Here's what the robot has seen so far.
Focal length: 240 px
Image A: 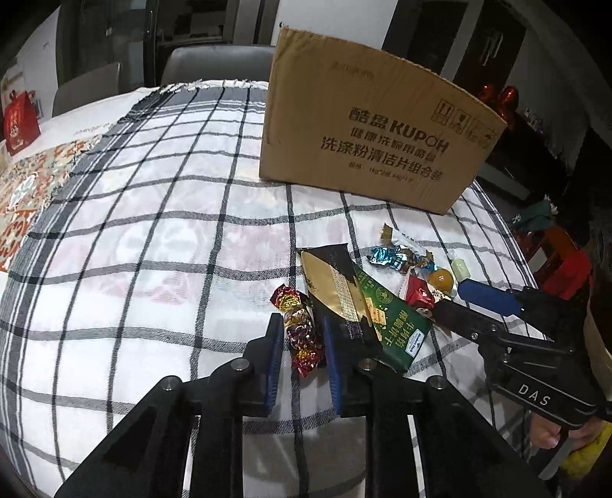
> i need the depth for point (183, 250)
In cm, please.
16.4cm.
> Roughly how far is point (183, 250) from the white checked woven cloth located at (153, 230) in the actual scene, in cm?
4.0cm.
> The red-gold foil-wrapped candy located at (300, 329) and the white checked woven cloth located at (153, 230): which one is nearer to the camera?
The red-gold foil-wrapped candy.
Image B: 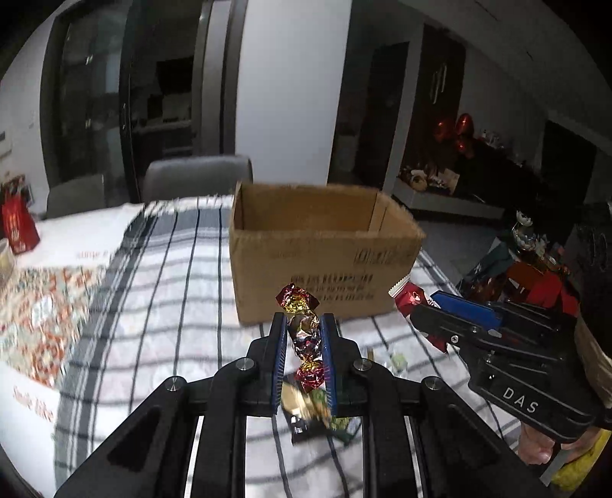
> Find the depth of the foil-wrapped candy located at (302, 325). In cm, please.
12.3cm.
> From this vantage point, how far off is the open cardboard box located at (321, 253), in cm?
24.9cm.
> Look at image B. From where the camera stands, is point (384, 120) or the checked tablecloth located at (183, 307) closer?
The checked tablecloth located at (183, 307).
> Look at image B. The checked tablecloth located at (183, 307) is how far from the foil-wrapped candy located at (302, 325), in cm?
27.5cm.
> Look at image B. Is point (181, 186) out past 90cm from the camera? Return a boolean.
False
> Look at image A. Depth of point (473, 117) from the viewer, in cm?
14.3cm.
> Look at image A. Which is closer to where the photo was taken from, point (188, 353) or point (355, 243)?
Point (188, 353).
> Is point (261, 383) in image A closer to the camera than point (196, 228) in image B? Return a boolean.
True
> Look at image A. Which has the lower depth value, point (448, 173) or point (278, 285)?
Point (278, 285).
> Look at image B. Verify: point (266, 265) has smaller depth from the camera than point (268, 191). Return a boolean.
True
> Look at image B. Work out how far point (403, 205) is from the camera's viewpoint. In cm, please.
232.0cm.
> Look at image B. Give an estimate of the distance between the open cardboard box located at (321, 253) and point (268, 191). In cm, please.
15.3cm.
